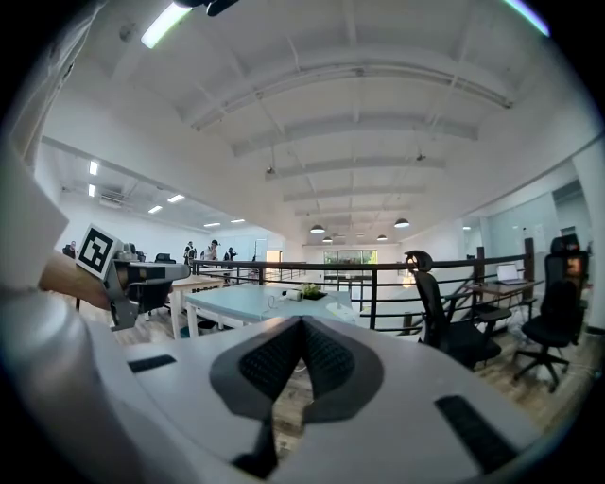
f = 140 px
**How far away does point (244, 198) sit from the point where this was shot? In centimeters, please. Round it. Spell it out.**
three hundred seventy-eight centimetres

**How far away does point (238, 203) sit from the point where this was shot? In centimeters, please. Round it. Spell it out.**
three hundred sixty centimetres

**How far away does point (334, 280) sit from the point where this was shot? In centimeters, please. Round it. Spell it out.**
eight hundred seventy centimetres

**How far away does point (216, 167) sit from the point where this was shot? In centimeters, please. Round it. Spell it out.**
two hundred sixty-eight centimetres

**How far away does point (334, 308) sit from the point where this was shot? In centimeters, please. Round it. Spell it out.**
seventy-seven centimetres

